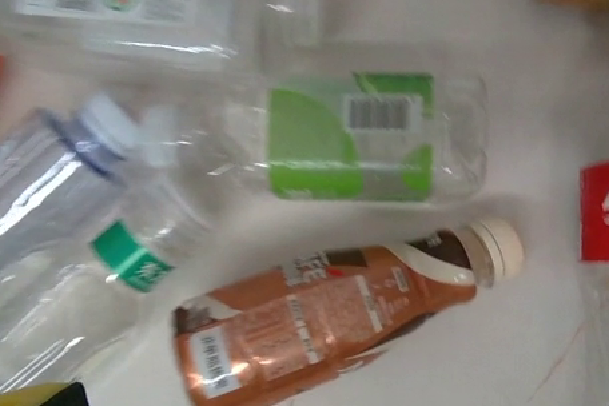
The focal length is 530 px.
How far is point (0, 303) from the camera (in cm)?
25.2
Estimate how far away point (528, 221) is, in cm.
27.5
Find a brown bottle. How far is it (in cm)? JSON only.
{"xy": [315, 331], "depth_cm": 21.9}
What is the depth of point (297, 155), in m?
0.227
